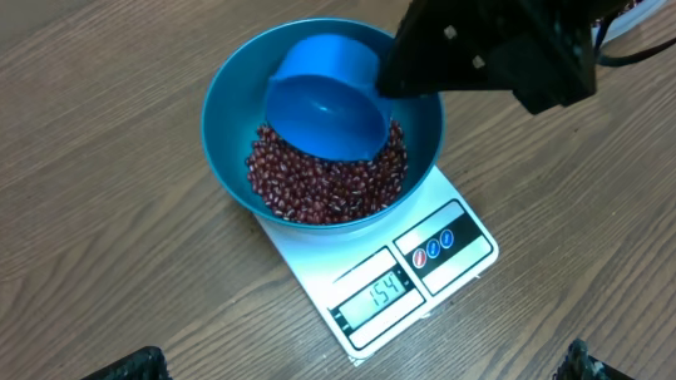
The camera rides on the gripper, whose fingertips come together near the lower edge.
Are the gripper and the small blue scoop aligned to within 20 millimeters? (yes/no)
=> No.
